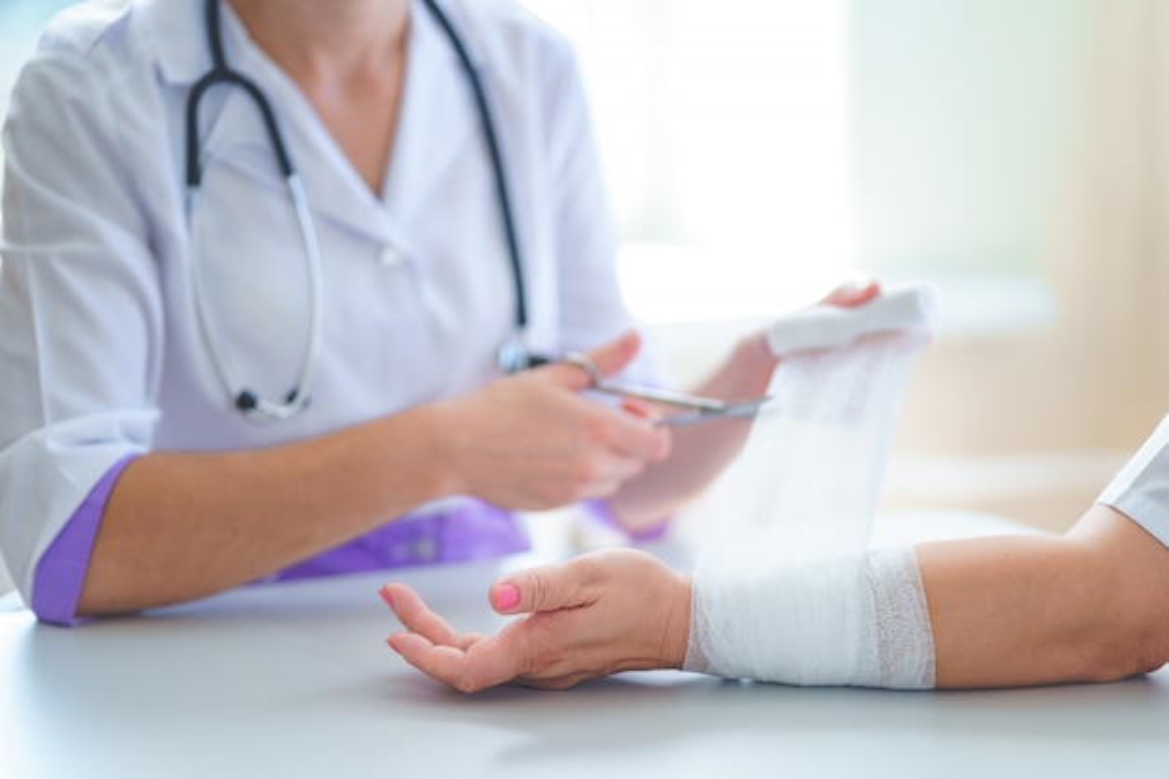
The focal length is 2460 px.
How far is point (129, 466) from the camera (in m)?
1.679
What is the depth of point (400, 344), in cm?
191.2
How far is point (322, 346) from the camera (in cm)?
187.2
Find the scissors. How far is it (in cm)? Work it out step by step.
Pixel: (669, 396)
Endpoints: (564, 361), (753, 417)
Size in the image = sqrt((753 - 564)**2 + (417 - 361)**2) = 197 px
Physical size ~ 14.0 cm
Distance from the camera = focal length * physical size / size in the image = 2460 * 14.0 / 197 = 174.8 cm
